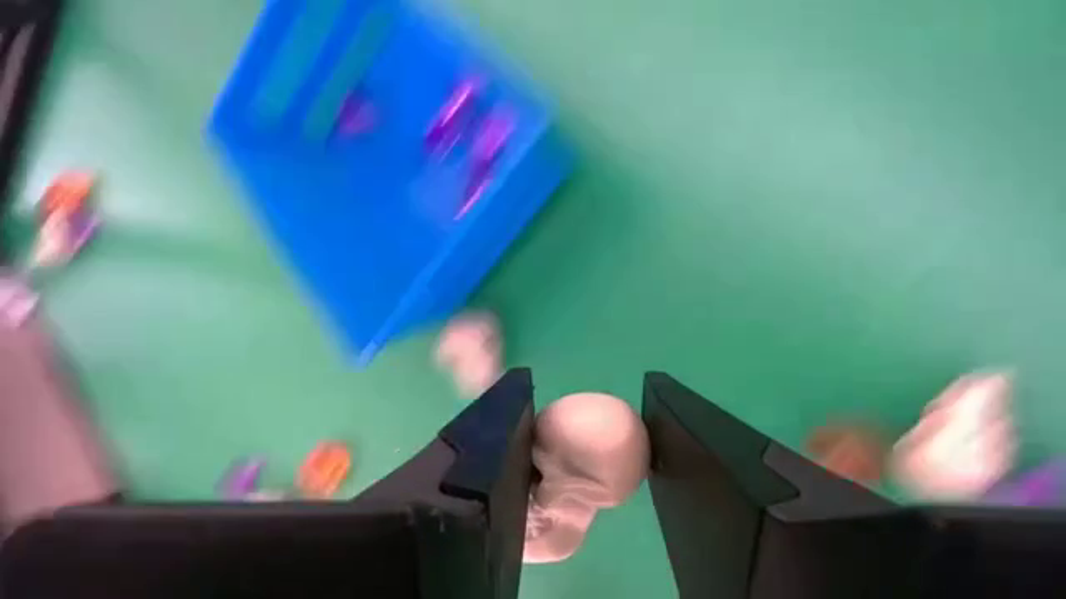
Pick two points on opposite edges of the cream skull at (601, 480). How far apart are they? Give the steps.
Real span ≈ 1.7 cm
Opposite edges: (541, 476), (639, 484)
Span in pixels = sqrt((639 - 541)^2 + (484 - 476)^2) = 98 px
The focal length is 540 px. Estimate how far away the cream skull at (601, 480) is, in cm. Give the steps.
Distance = focal length * real span / span in pixels = 540 * 1.7 / 98 = 9.4 cm
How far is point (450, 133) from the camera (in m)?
0.250
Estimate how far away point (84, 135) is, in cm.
44.4
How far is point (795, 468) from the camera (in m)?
0.065
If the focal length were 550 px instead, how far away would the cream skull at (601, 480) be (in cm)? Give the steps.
Distance = focal length * real span / span in pixels = 550 * 1.7 / 98 = 9.5 cm
